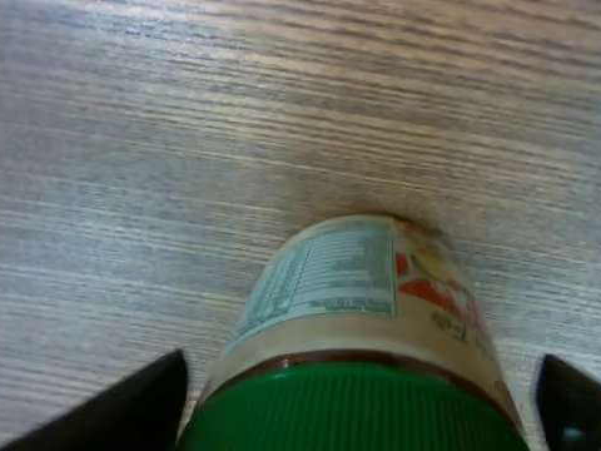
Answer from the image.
Input: Measure how far the green-lidded jar sits above or below the gripper's centerline in the wrist view.
Output: Up by 2.6 centimetres
Input: How far does the ribbed green lid sit from the gripper fingertips?
Output: About 4.0 centimetres
Input: What distance is the green-lidded jar from the camera at?
Output: About 6.1 centimetres
